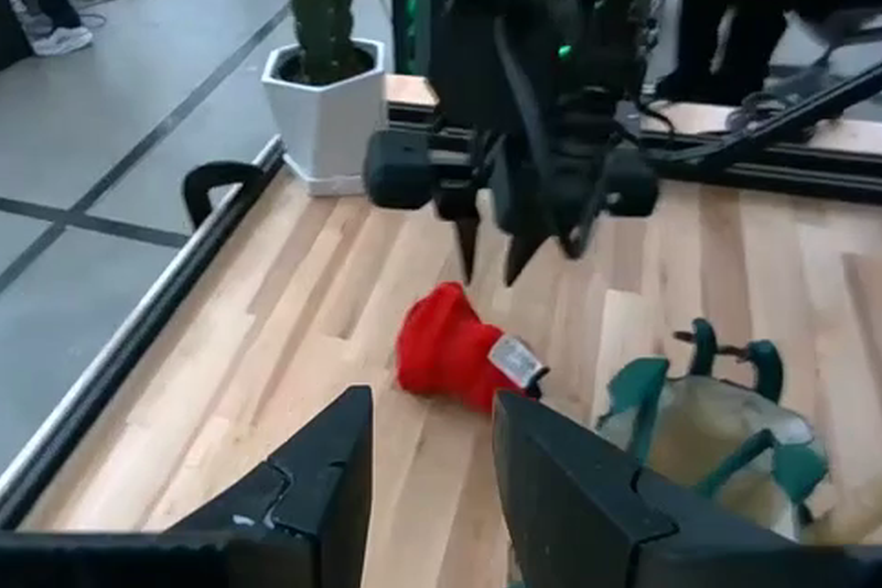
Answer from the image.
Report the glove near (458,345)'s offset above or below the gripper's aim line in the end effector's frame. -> down 12.5cm
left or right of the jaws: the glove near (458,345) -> right
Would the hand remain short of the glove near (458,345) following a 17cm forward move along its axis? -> yes
